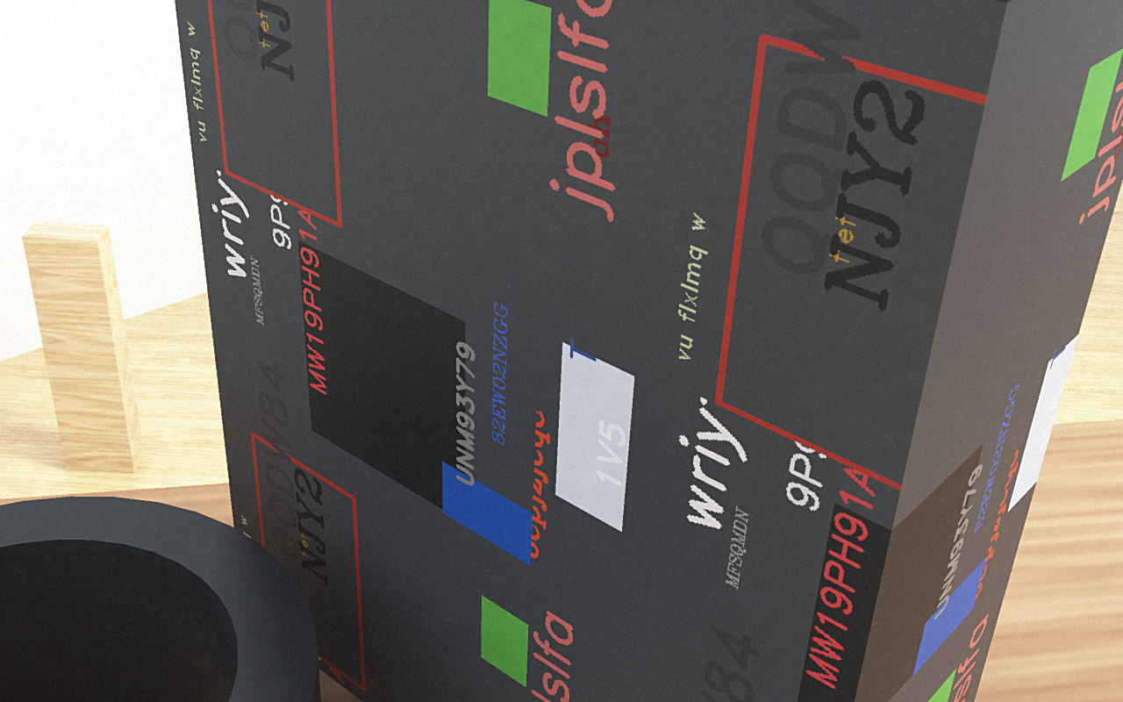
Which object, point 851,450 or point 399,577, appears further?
point 399,577

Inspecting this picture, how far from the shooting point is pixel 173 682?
0.27m

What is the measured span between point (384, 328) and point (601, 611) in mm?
62

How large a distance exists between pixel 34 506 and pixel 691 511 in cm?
14.5

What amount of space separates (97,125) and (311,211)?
3.02 metres

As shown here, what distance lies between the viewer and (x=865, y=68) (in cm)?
14.9

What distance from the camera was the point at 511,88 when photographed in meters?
0.19

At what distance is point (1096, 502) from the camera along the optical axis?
0.36 metres

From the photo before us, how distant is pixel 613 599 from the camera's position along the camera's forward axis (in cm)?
21.5

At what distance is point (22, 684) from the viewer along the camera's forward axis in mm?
272

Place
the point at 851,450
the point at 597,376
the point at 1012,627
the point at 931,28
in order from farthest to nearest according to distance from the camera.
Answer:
the point at 1012,627 > the point at 597,376 > the point at 851,450 > the point at 931,28

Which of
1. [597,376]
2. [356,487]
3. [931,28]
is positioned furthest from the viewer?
[356,487]

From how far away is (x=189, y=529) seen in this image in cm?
26.1

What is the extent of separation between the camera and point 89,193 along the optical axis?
3082 mm

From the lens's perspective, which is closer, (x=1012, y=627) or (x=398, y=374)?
(x=398, y=374)

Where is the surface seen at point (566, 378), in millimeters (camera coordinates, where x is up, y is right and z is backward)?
(-4, 1, -203)

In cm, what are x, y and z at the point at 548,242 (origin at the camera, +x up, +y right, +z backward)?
(1.6, -0.2, -19.4)

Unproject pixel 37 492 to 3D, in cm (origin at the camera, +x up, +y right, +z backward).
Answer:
(-29.0, -107.4, -267.7)

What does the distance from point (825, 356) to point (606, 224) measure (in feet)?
0.12

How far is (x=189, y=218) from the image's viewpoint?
3.30 m

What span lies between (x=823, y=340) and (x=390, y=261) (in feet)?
0.27
